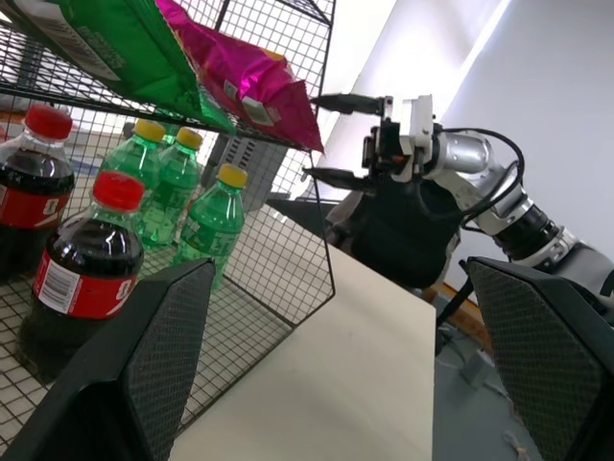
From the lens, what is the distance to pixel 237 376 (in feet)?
1.169

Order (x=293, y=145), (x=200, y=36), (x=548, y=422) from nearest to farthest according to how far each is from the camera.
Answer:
(x=548, y=422) → (x=200, y=36) → (x=293, y=145)

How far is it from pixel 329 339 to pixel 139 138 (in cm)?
32.9

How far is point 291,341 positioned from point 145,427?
15.74 inches

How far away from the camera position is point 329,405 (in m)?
0.382

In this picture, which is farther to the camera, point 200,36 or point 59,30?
point 200,36

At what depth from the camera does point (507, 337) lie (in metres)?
0.083

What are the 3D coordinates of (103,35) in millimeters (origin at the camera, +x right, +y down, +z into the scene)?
(-84, -86, 156)

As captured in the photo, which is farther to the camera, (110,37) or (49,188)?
(49,188)

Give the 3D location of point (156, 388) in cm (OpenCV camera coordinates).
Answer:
(-2.6, 2.7, 6.6)

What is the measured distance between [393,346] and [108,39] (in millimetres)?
525

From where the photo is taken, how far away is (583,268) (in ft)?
1.279

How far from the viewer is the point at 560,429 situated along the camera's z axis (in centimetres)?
6.5

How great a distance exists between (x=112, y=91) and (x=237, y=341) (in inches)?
10.99

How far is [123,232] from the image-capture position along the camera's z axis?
25.2cm

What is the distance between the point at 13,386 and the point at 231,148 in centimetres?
49.9

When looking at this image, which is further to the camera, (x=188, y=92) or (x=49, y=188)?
(x=49, y=188)

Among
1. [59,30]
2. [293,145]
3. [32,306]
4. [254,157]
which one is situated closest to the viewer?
[59,30]

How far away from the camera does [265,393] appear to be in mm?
354

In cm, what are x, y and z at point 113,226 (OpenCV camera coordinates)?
(-12.6, -0.7, 24.7)

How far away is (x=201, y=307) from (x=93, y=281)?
0.604 ft

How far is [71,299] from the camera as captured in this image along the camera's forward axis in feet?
0.784

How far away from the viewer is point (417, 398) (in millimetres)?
470
